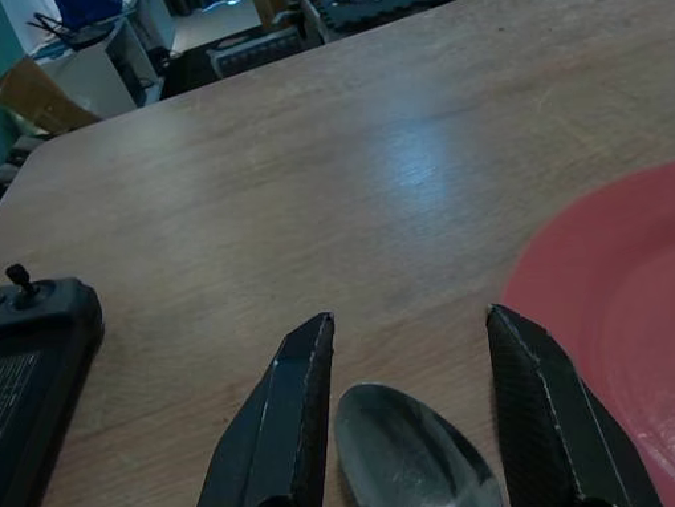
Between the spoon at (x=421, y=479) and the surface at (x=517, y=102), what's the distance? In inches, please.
Roughly 10.8 inches.
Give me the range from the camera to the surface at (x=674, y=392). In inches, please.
6.7 inches or so.
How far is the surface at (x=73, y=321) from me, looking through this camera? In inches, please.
About 10.6 inches.
